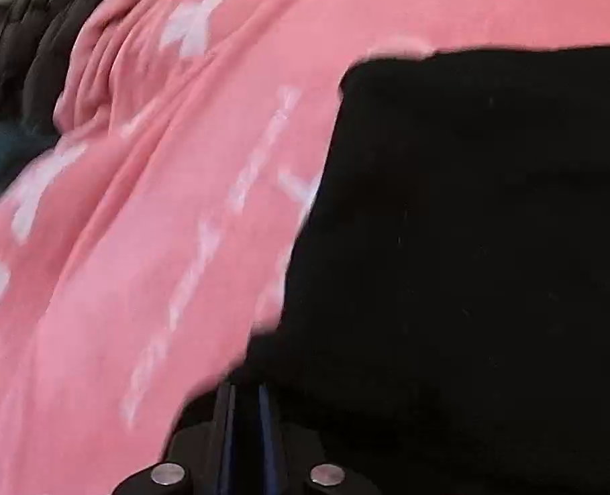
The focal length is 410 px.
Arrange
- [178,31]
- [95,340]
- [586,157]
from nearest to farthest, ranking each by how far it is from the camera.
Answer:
[586,157], [95,340], [178,31]

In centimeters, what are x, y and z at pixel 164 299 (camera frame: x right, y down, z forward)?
(-6.6, 2.4, 18.4)

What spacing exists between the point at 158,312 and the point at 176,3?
1.584 feet

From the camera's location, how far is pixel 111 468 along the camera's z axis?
0.465 feet

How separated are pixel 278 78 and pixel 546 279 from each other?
210mm

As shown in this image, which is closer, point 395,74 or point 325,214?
point 325,214

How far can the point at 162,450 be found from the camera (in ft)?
0.448

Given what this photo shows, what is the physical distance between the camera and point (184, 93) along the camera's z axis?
0.320 metres

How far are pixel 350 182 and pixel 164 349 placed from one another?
0.103 meters

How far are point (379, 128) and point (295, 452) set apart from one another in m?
0.123

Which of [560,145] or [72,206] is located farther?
[72,206]

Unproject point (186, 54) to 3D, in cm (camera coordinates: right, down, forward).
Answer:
(-13.0, -23.0, 43.1)

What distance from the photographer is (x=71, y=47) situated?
1.609 feet

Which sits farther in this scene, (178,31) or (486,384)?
(178,31)

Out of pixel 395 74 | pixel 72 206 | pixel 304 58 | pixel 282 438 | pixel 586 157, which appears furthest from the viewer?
pixel 72 206

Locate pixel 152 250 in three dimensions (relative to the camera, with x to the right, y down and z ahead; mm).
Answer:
(-82, 1, 212)

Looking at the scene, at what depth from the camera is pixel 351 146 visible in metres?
0.158

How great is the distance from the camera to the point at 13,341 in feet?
0.875

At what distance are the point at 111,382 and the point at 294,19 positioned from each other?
0.313m

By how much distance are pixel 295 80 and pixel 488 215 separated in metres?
0.164

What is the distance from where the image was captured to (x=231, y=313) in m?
0.161

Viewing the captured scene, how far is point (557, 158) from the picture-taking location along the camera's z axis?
12.7 centimetres

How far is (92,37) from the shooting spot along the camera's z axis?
490mm
